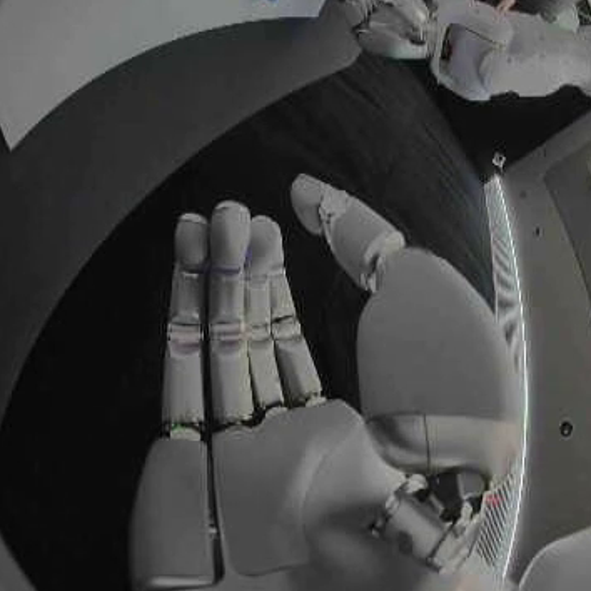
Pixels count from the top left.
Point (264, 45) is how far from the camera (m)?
0.225
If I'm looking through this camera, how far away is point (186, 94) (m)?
0.189
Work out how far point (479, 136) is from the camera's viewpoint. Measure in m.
1.892
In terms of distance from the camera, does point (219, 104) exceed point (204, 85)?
yes
